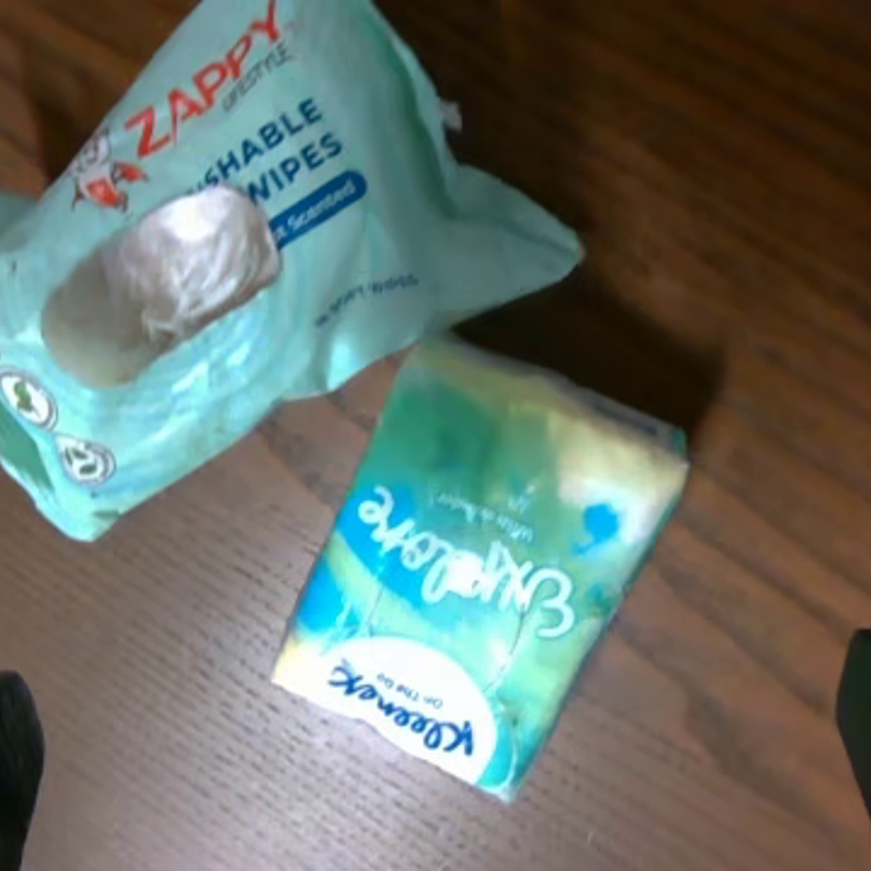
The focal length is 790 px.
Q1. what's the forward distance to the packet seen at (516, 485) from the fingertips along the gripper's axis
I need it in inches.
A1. Approx. 1.7 inches.

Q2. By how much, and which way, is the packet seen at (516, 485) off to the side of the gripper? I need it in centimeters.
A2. Close to 1.7 centimeters right.

